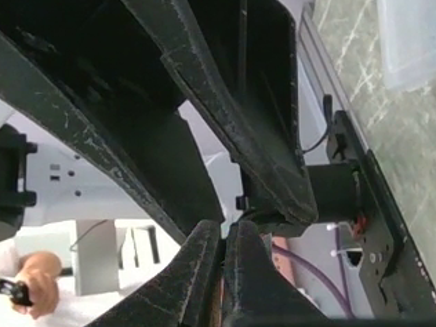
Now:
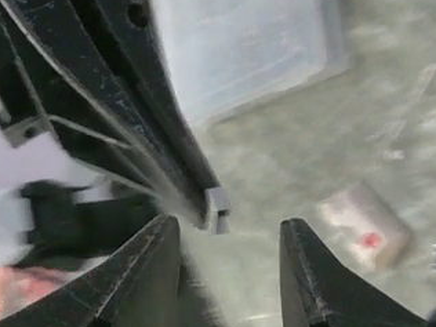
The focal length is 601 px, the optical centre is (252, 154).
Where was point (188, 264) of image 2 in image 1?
[405, 240]
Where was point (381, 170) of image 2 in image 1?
out of view
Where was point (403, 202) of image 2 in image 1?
out of view
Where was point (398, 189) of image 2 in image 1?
out of view
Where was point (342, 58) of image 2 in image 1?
out of view
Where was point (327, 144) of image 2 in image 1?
out of view
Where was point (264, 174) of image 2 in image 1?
out of view
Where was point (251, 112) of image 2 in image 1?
out of view
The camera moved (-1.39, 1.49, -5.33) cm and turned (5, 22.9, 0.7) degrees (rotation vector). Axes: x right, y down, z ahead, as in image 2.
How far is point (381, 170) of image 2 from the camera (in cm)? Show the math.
Match in image 1: out of view, so can't triangulate
Depth ≈ 38.3 cm
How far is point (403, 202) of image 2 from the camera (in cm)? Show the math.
Match in image 1: out of view, so can't triangulate
Depth ≈ 36.8 cm
